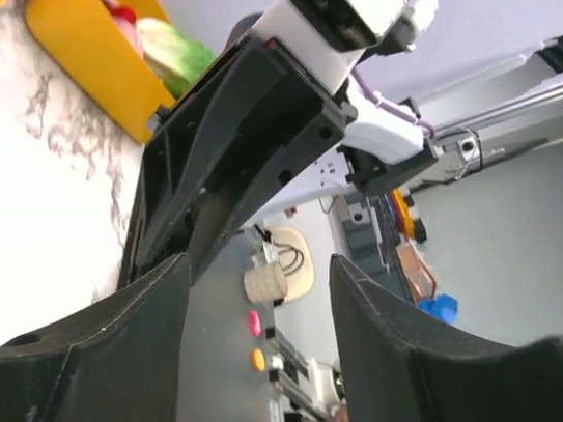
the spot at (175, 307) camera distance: 13 centimetres
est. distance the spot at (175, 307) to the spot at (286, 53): 14 centimetres
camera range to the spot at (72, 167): 51 centimetres
